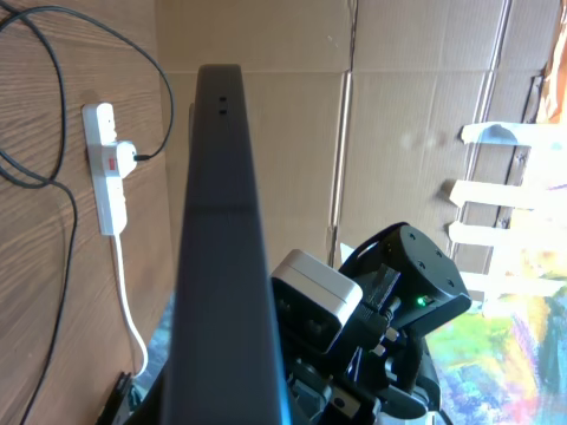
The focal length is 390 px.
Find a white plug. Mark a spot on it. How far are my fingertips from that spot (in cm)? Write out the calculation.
Where the fingertips would meet: pixel (224, 348), depth: about 9.5 cm
White plug: pixel (110, 152), depth: about 56.1 cm
Forward = object depth - fingertip depth = 56.1 - 9.5 = 46.6 cm
Right of the fingertips: about -17.1 cm
Down from the fingertips: about -12.2 cm
Total distance = sqrt(forward^2 + right^2 + down^2) = sqrt(46.6^2 + (-17.1)^2 + (-12.2)^2) = 51.1 cm
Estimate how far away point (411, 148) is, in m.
0.907
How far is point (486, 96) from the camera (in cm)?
84.7
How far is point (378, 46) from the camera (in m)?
0.840
